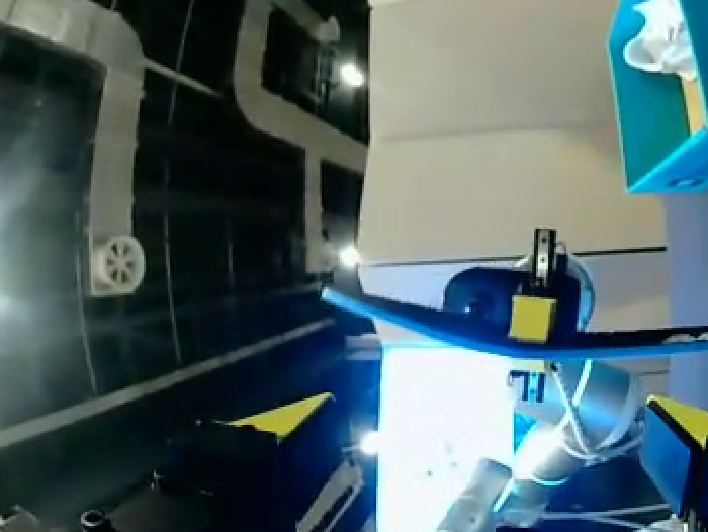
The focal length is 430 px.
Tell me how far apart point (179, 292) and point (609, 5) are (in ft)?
14.002

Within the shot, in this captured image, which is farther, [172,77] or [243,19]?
[243,19]

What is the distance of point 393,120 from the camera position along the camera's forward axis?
7.053ft

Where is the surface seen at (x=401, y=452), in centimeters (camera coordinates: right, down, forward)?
(17.8, 87.5, 187.6)

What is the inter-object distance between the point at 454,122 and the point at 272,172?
3282 millimetres

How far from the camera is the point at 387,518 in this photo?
1.784 m

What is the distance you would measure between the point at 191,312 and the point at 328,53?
3.580 m

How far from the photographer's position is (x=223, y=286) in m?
4.562

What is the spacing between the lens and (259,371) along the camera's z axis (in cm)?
502.6

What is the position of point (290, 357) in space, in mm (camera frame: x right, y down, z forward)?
(-869, 1159, 5447)

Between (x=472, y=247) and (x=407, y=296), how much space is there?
0.405 m

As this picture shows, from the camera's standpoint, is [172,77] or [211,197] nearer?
[172,77]

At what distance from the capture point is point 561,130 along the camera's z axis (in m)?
1.786

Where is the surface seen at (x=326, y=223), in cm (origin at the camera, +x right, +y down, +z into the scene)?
(-38.0, -56.4, 577.4)

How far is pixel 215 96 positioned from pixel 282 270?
87.28 inches

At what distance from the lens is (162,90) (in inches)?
137.72

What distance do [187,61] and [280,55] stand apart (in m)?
1.325

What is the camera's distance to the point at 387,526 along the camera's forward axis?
176.7cm

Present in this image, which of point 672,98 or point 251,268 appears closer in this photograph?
point 672,98

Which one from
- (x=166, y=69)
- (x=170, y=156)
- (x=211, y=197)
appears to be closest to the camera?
(x=166, y=69)

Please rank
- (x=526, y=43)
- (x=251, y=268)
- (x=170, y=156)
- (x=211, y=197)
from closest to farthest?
1. (x=526, y=43)
2. (x=170, y=156)
3. (x=211, y=197)
4. (x=251, y=268)

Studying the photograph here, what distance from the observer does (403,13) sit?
2.074 meters

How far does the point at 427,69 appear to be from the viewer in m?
2.044
